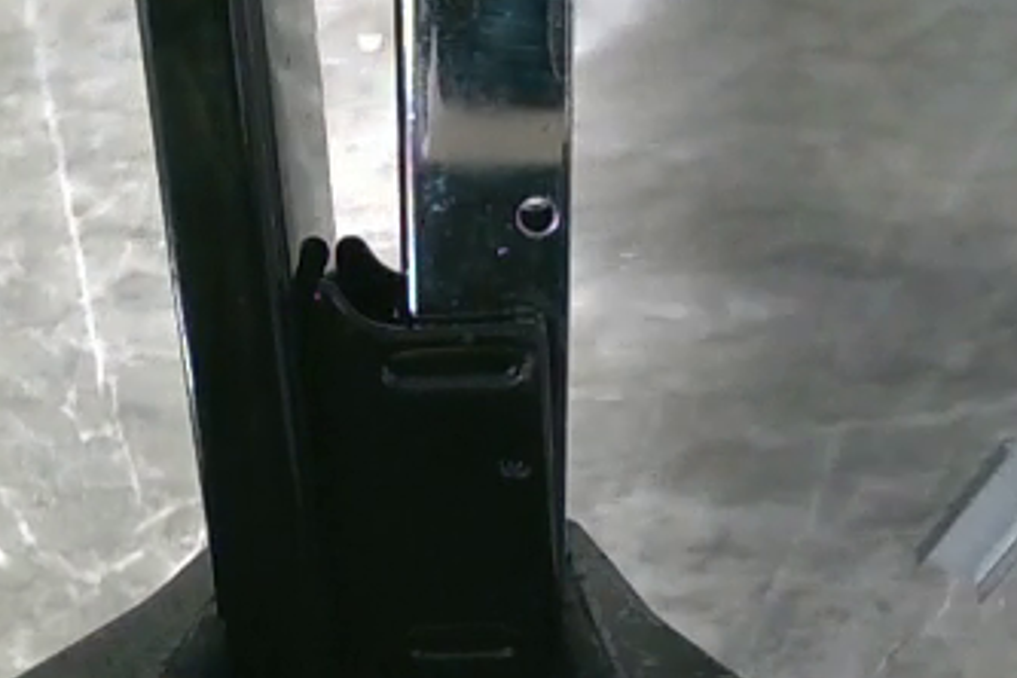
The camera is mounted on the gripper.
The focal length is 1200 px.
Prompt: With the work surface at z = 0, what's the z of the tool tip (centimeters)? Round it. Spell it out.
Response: eight centimetres

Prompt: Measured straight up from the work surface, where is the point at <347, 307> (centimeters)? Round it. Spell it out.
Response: eleven centimetres

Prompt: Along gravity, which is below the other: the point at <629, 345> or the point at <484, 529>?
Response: the point at <629, 345>

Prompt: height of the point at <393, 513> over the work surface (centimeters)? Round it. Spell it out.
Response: eleven centimetres

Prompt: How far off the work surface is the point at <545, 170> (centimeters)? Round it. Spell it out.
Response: ten centimetres

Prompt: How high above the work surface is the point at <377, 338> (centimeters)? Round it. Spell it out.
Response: eleven centimetres

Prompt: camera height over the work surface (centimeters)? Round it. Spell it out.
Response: twenty centimetres

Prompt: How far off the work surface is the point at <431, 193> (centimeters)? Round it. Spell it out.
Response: eleven centimetres

